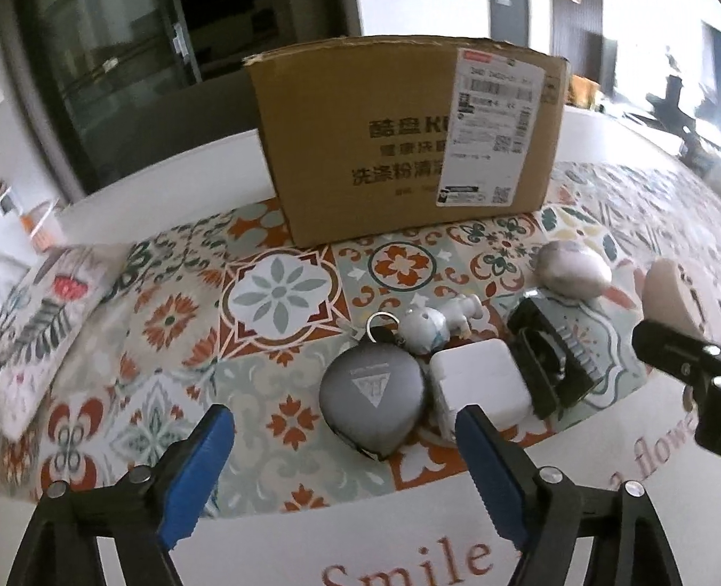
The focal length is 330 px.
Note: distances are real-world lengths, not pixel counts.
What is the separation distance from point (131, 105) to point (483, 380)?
1687mm

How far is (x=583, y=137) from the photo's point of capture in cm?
44.5

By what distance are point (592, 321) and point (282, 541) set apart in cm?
23.9

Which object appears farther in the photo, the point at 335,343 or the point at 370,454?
the point at 335,343

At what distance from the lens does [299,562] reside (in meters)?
0.114

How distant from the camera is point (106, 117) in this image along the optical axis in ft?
3.365

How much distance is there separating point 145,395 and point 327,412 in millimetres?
134

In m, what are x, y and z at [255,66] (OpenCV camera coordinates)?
(-0.060, -0.138, 0.156)

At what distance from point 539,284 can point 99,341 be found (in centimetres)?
36.3

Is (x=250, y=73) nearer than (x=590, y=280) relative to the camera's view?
Yes

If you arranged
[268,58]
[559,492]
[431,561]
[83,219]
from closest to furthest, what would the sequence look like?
[559,492]
[431,561]
[268,58]
[83,219]

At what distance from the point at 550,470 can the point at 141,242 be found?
0.402 m

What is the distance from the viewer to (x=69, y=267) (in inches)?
8.38

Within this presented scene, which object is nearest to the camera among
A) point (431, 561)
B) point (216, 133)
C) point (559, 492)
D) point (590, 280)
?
point (559, 492)

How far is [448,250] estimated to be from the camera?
0.249 metres

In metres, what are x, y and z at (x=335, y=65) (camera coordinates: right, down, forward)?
(-0.013, -0.138, 0.163)

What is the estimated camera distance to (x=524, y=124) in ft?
0.668

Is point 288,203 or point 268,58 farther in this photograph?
point 288,203

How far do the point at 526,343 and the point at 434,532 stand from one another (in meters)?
0.103

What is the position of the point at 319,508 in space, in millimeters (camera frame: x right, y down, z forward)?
(-19, 104, 133)

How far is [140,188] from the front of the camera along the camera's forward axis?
433mm

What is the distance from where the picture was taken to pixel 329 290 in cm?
23.0

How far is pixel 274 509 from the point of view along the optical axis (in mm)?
133
